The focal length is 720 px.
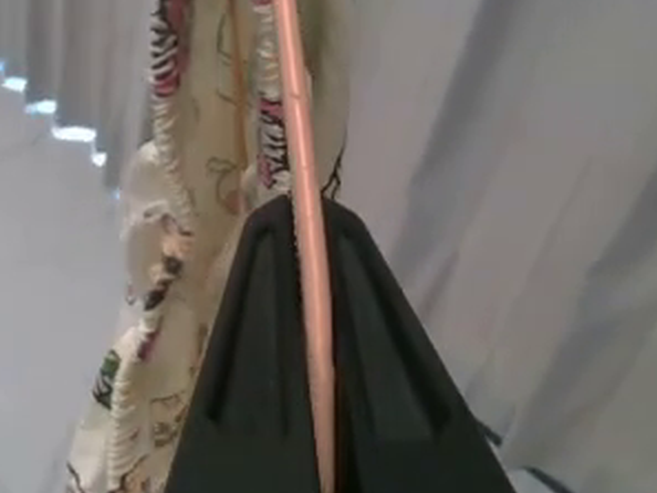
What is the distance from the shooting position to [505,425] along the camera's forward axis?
5.235 feet

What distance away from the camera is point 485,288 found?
160.0cm

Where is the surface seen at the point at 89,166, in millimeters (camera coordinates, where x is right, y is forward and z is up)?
(-736, 2127, 245)

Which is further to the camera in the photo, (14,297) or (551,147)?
(14,297)

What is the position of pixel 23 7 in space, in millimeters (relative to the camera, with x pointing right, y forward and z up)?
(-1008, 2242, 791)

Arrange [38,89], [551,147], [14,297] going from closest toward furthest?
[551,147]
[14,297]
[38,89]

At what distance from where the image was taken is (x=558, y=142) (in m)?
1.390

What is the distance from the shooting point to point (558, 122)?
4.517 feet

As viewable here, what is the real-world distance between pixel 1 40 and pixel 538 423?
2.124 m

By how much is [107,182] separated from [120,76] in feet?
1.033

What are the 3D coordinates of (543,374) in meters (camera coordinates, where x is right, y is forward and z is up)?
(0.422, 1.496, -0.256)

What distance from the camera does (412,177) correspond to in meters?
1.562

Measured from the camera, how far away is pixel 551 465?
61.89 inches

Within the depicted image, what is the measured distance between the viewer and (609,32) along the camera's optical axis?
1.262m

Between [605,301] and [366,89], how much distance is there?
64.0 centimetres

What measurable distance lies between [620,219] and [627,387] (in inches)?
13.50

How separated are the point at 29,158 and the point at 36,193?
7.65 inches

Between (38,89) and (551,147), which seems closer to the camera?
(551,147)

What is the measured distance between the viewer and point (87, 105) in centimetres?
222.4

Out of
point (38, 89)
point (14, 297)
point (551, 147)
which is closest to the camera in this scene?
point (551, 147)

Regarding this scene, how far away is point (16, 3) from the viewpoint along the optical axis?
225.6 centimetres

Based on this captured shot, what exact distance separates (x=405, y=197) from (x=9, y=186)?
1.139m

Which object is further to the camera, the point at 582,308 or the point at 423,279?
the point at 423,279
